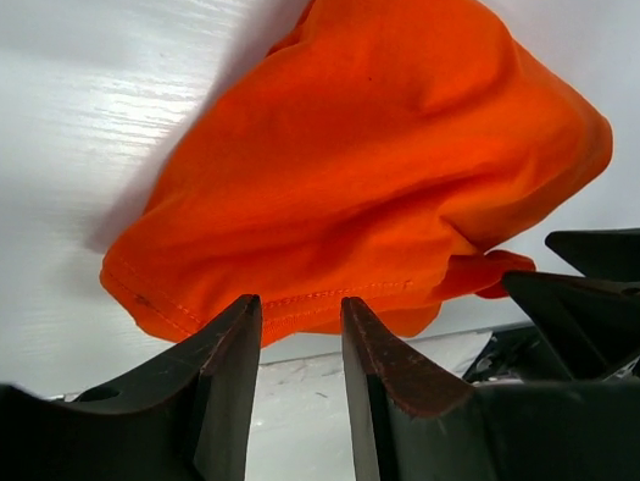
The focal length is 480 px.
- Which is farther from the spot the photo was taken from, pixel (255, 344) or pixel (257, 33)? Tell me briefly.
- pixel (257, 33)
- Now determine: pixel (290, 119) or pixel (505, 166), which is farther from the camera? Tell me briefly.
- Pixel (505, 166) is more distant.
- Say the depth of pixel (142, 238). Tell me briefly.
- The depth is 202 mm.
